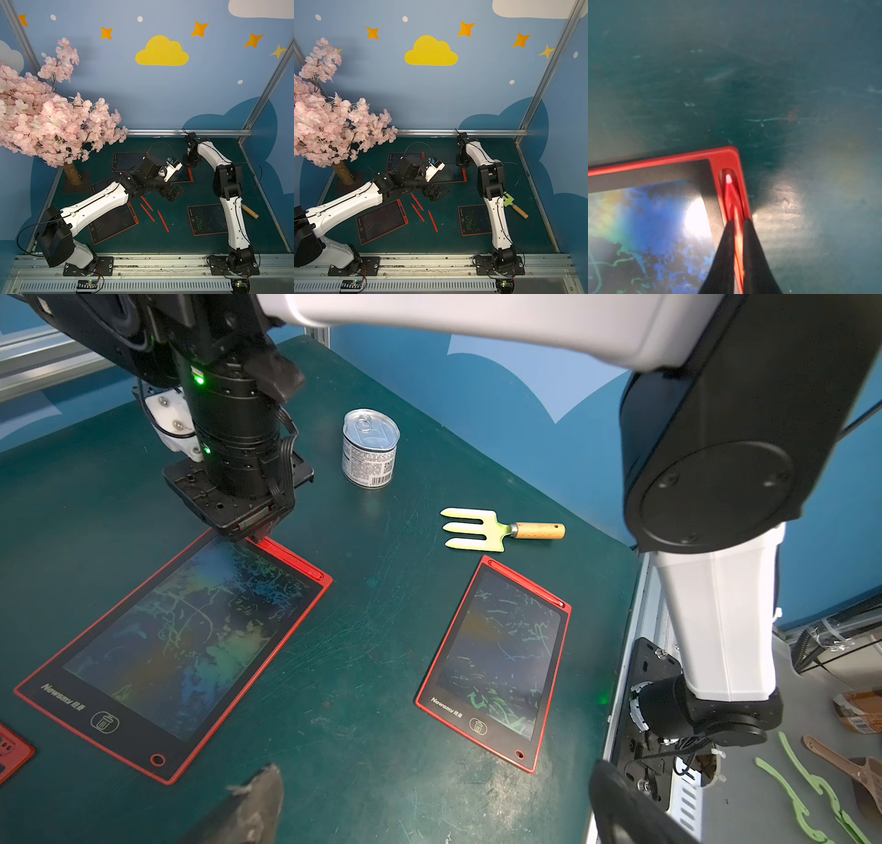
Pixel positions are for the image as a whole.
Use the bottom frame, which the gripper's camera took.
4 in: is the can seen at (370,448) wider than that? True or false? False.
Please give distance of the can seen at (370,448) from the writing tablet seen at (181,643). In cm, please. 27.9 cm.
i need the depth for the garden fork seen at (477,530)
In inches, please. 17.6 in.
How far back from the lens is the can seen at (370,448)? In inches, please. 15.2 in.
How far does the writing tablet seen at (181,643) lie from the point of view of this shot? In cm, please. 28.6 cm.
